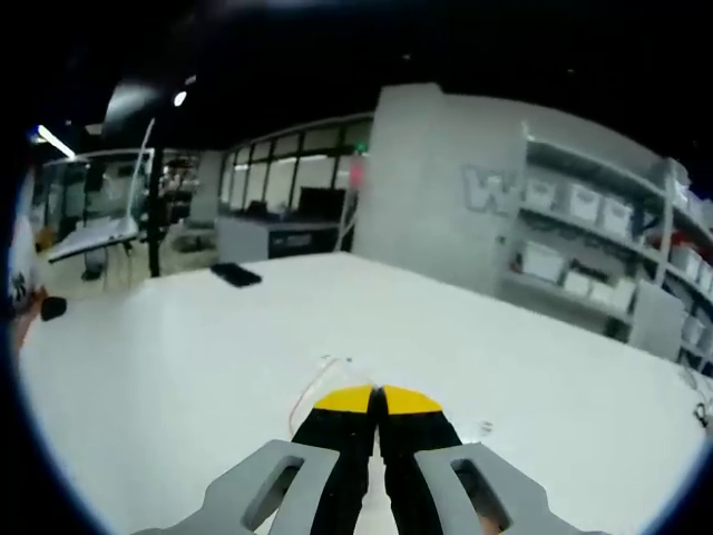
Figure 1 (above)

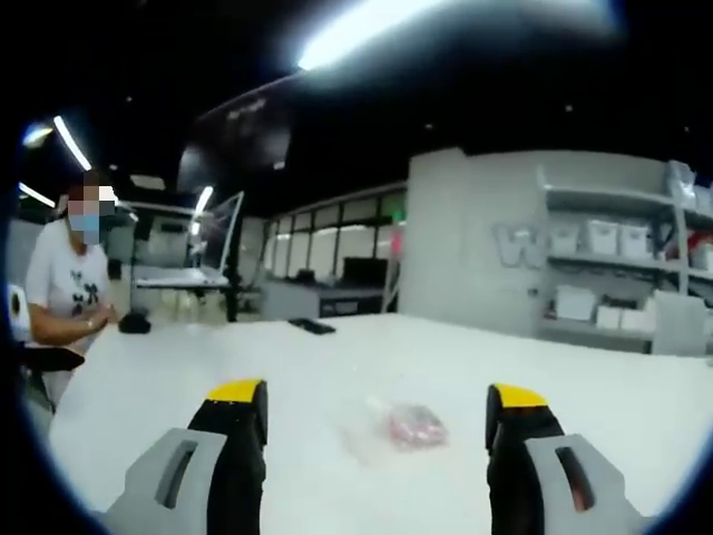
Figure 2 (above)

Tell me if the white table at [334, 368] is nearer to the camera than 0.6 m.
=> Yes.
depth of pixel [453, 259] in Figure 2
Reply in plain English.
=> Relative to the camera, pixel [453, 259] in Figure 2 sits at a depth of 2.65 m.
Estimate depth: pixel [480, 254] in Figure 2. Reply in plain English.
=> From the look of it, pixel [480, 254] in Figure 2 is 2.48 m from the camera.
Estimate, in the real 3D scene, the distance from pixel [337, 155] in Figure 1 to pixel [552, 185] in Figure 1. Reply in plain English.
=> From pixel [337, 155] in Figure 1 to pixel [552, 185] in Figure 1 it is 3.26 m.
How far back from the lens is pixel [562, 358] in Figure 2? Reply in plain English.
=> From where the picture was taken, pixel [562, 358] in Figure 2 is about 0.50 m away.
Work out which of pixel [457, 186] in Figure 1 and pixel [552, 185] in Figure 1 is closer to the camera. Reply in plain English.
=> Of pixel [457, 186] in Figure 1 and pixel [552, 185] in Figure 1, nearest the camera position is pixel [552, 185] in Figure 1.
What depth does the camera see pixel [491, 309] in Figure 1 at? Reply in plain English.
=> Pixel [491, 309] in Figure 1 sits 0.62 m from the camera.
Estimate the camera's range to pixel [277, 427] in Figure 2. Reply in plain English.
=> The distance between the camera and pixel [277, 427] in Figure 2 comes out to 0.22 m.
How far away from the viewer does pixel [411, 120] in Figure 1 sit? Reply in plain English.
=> Relative to the camera, pixel [411, 120] in Figure 1 sits at a depth of 2.27 m.
